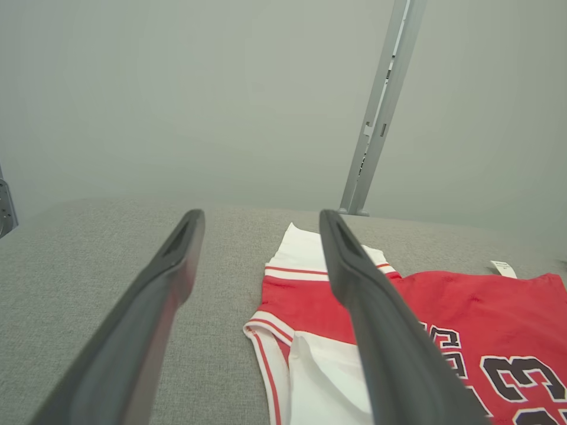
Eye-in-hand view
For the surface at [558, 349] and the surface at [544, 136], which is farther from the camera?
The surface at [544, 136].
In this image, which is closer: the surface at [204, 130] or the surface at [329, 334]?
The surface at [329, 334].
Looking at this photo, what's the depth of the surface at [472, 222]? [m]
0.984 m.
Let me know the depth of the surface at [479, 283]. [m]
0.376 m.
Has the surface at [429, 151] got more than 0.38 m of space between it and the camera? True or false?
True.
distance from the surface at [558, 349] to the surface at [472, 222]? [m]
0.756 m.
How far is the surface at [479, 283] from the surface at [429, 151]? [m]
0.568 m.
